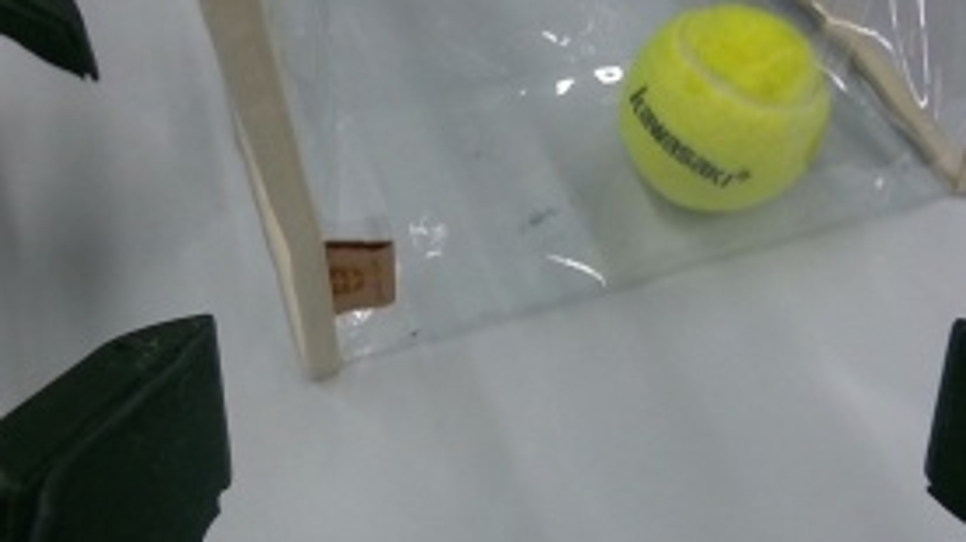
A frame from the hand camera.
Please work out how wide the tennis ball is.
Answer:
Somewhere near 62 mm.
How far apart, point to point, are the small tag at (362,260) and the tennis ball at (722,120)?
Answer:
Somewhere around 114 mm.
From where this photo was taken, how far away is the tennis ball?
Answer:
Approximately 225 mm.
